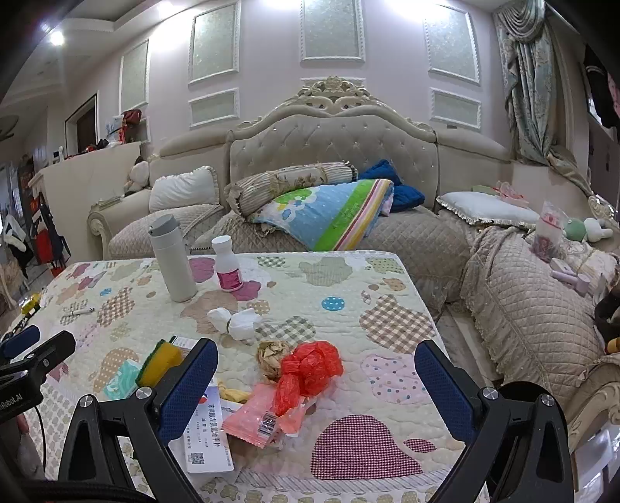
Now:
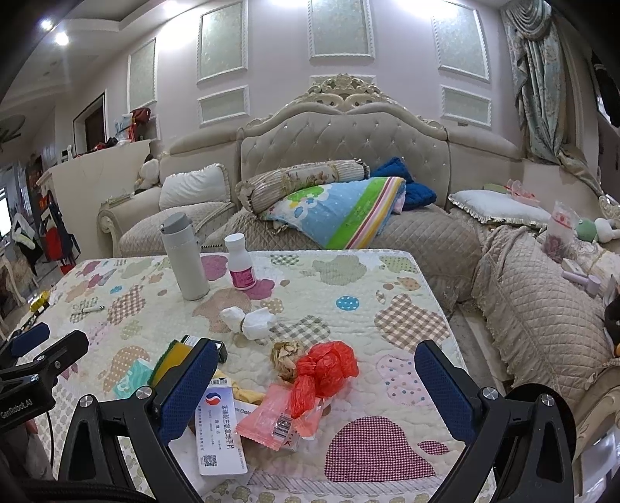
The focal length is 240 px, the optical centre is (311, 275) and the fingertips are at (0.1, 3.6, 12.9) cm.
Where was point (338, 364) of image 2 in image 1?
[323, 363]
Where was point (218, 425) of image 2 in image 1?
[204, 423]
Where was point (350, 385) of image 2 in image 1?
[335, 384]
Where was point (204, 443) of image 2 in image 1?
[191, 441]
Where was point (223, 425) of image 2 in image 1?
[209, 423]
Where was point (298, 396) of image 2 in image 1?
[282, 394]
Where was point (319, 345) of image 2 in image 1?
[304, 345]
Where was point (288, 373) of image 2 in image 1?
[273, 373]
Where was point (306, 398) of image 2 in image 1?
[290, 396]
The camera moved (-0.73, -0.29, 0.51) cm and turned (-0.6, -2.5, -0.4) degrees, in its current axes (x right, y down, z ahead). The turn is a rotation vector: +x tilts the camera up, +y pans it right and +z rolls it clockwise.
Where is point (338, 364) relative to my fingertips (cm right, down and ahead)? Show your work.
Same point in image 1: (323, 363)
Lens distortion: small
Corrected for the turn = (323, 363) rotated by (0.6, 2.5, 0.4) degrees = (333, 361)
Shift in x = 333 - 338 = -5 px, too small to triangulate
Depth by eye: about 26.1 cm
Right of the camera: about 3.1 cm
Down from the camera: about 10.2 cm
From the fingertips = (right, down, depth) - fingertips = (3.1, 10.2, 26.1) - (0.1, 3.6, 12.9) = (3.0, 6.6, 13.2) cm
Between the fingers? no
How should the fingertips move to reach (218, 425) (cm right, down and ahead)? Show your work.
Same point in image 1: (204, 423)
Lens distortion: too large to triangulate
Depth by eye: about 19.6 cm
Right of the camera: about -9.6 cm
Down from the camera: about 15.4 cm
From the fingertips = (right, down, depth) - fingertips = (-9.6, 15.4, 19.6) - (0.1, 3.6, 12.9) = (-9.7, 11.8, 6.7) cm
Between the fingers? no
